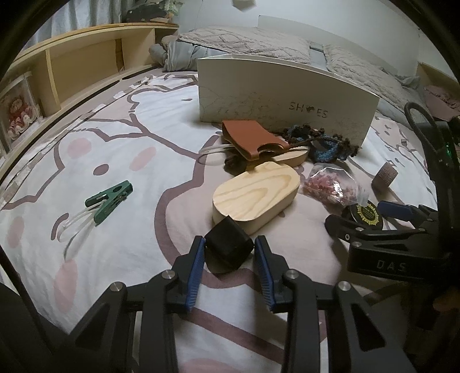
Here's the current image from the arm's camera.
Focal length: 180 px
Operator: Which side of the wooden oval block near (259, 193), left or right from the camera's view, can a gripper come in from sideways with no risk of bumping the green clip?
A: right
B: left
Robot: A
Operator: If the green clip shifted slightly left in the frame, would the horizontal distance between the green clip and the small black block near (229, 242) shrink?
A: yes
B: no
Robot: B
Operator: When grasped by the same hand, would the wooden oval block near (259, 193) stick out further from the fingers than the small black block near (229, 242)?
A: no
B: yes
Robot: B
